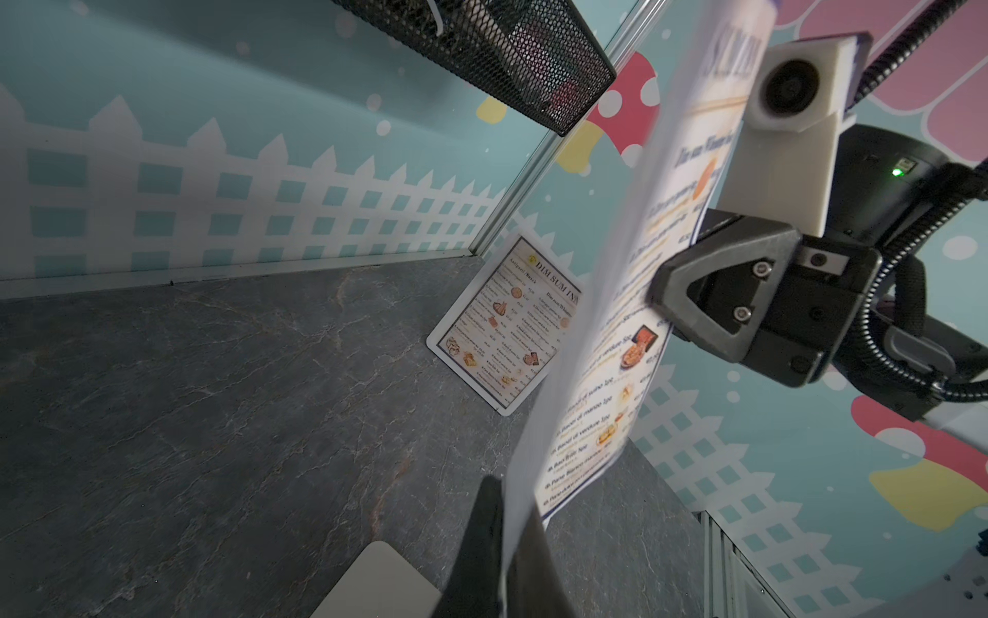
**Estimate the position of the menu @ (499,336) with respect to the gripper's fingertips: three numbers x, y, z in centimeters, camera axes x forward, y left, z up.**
40.8, -0.1, 0.2

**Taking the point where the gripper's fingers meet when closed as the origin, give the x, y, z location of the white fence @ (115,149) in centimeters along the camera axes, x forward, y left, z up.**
18.8, 31.6, 16.6

